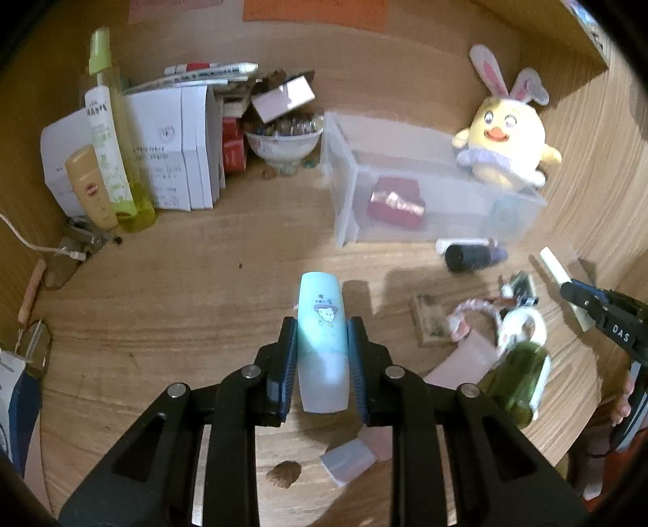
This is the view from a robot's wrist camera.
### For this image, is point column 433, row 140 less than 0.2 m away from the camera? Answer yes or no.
No.

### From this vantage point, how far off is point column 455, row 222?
0.219 m.

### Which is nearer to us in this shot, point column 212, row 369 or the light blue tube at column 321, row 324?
The light blue tube at column 321, row 324.

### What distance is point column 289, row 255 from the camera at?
0.208 m.

